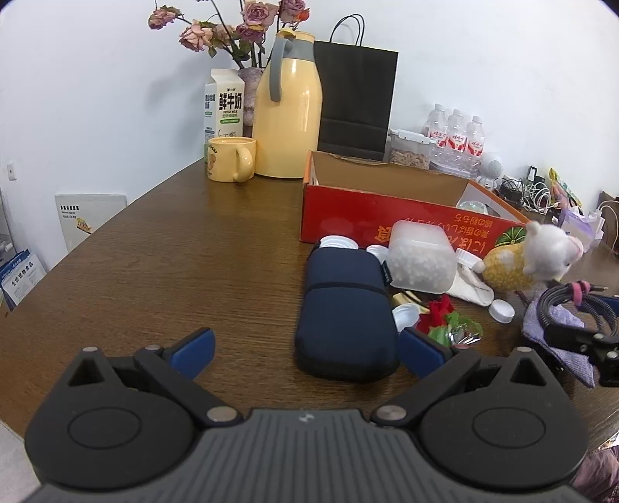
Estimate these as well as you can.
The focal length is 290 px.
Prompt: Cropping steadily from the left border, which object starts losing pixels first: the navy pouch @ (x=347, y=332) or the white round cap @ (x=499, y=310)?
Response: the navy pouch

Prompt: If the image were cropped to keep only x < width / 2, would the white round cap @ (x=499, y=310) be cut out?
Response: yes

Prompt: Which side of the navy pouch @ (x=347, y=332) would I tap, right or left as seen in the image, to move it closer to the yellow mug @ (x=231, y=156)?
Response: right

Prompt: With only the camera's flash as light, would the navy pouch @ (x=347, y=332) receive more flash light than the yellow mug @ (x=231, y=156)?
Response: yes

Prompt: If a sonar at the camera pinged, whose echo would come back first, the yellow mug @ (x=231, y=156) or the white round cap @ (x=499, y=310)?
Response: the white round cap

